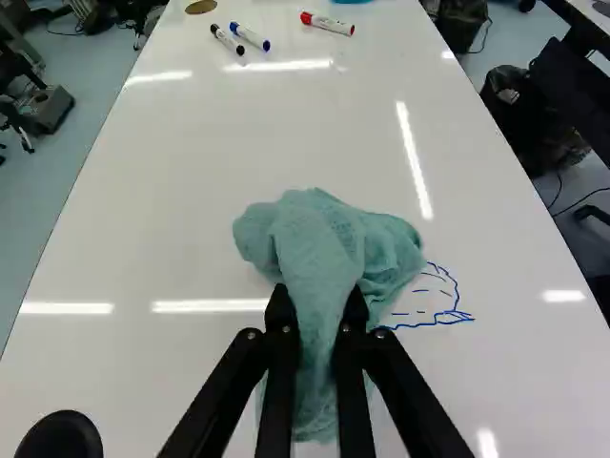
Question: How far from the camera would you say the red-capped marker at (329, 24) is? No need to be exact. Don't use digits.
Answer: forty-four centimetres

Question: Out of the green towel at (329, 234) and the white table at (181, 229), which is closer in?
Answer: the green towel

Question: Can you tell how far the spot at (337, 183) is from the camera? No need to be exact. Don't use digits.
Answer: twenty-nine centimetres

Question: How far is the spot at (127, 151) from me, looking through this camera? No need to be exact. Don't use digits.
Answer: thirty-three centimetres

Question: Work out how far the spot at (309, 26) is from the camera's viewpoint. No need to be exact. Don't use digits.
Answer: forty-six centimetres

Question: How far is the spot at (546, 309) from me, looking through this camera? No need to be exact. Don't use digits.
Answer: twenty-one centimetres

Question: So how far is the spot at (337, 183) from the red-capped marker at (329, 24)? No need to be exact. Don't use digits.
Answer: thirty-eight centimetres

